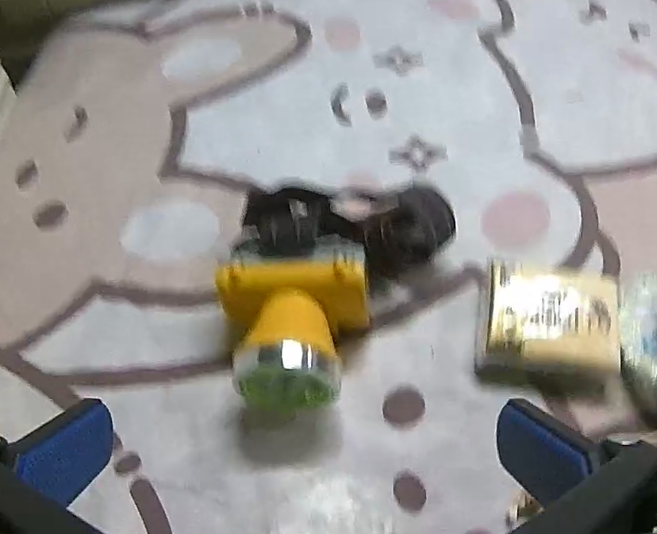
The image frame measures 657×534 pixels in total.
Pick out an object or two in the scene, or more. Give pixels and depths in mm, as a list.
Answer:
- tan tissue pack (549, 327): 288 mm
- yellow headlamp (287, 323): 254 mm

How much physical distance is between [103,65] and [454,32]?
273mm

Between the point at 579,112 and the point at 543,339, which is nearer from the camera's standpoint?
the point at 543,339

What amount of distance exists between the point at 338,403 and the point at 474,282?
10.1cm

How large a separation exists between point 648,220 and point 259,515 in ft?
0.973

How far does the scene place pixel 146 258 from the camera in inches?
12.62

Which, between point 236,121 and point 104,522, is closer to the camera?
point 104,522

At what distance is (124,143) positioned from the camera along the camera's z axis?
36.3 cm

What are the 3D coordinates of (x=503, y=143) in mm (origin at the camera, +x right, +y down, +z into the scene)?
(117, -82, 377)

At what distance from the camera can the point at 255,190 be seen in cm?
34.4

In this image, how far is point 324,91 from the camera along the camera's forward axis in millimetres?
393

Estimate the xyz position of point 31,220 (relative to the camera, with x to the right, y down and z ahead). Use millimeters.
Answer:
(-185, -27, 335)

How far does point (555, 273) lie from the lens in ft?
1.000

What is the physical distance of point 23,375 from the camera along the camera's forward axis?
28.8cm

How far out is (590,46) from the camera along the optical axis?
0.445m

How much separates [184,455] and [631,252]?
282mm

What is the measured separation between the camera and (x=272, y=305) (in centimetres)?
26.6
